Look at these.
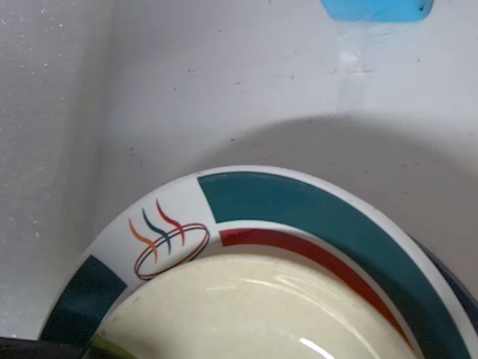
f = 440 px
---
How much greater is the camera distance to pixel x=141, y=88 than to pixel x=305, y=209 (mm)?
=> About 140 millimeters
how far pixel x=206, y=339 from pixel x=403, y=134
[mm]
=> About 102 millimeters
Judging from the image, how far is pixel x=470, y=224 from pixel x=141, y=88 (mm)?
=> About 196 millimeters
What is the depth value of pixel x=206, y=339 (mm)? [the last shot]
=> About 151 millimeters
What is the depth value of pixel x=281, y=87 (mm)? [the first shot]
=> About 215 millimeters
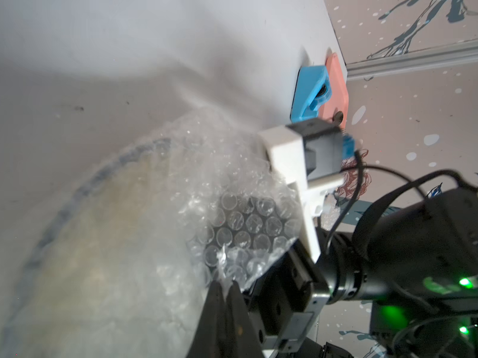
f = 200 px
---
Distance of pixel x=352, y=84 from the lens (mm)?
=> About 784 millimeters
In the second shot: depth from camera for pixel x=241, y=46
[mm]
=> About 205 millimeters
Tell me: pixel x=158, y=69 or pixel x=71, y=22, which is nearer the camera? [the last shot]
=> Pixel x=71, y=22
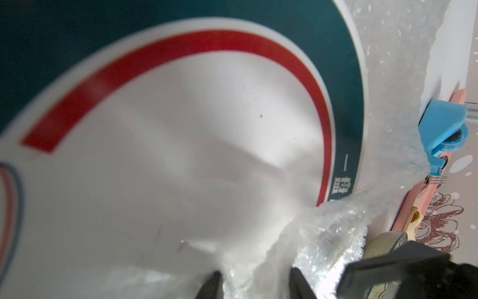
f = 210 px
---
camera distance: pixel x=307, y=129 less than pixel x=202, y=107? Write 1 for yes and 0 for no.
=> 0
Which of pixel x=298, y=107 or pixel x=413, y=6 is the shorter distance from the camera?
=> Pixel x=298, y=107
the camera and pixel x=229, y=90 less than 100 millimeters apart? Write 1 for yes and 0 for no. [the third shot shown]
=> 1
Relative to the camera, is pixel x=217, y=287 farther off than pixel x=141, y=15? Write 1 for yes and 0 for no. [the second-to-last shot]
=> 0
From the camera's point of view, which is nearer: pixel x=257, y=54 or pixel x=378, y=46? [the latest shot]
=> Pixel x=257, y=54
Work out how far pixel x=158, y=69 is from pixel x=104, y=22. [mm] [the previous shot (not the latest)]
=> About 36 millimeters
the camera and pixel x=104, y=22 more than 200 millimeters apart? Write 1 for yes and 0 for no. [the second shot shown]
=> 0
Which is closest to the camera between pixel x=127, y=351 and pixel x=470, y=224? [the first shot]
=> Pixel x=470, y=224
